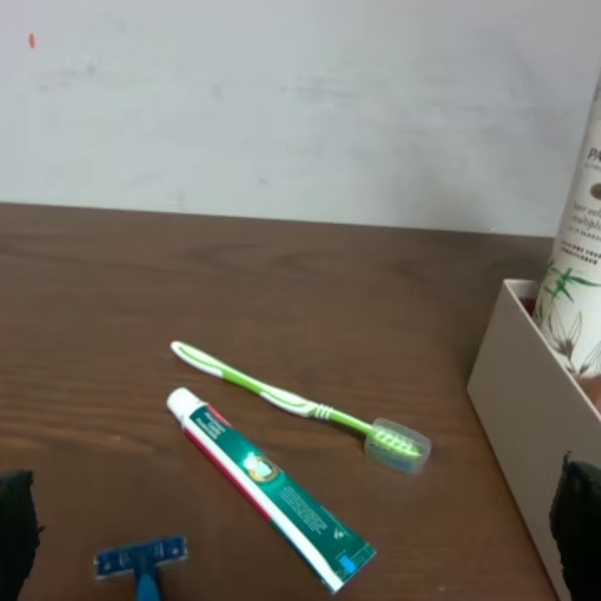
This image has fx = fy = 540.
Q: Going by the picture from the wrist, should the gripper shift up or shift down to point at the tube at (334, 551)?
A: down
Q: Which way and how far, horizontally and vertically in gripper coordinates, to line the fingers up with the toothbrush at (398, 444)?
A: right 68 mm, then down 143 mm
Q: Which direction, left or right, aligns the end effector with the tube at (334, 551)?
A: right
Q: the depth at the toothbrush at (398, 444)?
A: 317 mm
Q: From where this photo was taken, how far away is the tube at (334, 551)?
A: 264 mm
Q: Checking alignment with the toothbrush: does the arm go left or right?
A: right
